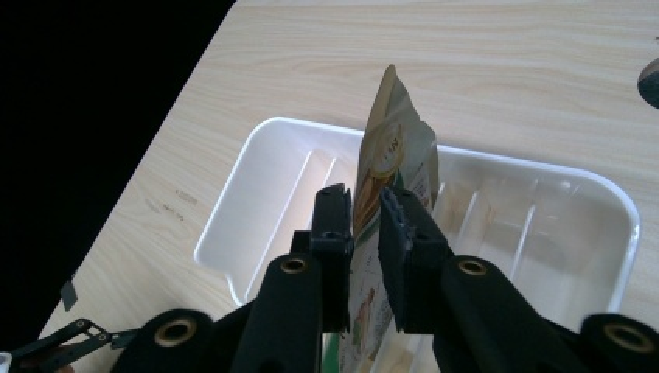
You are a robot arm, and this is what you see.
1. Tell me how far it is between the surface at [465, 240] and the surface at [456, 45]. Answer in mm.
193mm.
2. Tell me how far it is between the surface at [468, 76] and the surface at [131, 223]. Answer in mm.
449mm.
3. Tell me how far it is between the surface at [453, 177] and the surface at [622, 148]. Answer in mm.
119mm.
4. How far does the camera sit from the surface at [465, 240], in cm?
20.1cm.
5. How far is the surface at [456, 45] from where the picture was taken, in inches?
12.0in.
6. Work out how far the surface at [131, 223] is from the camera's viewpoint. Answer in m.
0.459m.
